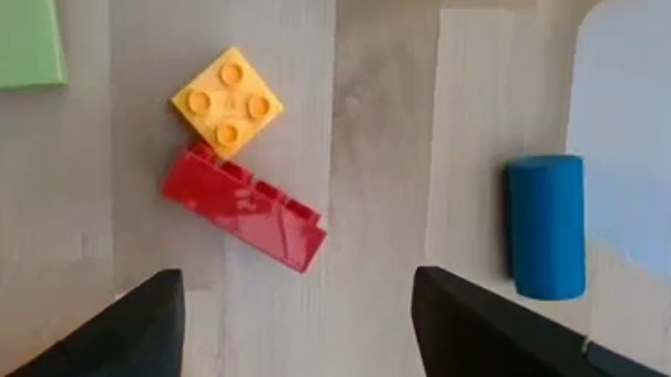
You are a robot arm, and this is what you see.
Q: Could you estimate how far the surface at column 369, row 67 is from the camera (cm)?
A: 26.2 cm, roughly.
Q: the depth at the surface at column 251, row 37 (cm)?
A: The surface at column 251, row 37 sits about 24.2 cm away.
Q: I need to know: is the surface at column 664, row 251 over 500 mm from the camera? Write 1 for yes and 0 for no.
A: 0
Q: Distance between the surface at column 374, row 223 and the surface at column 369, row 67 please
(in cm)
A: I get 6.9 cm.
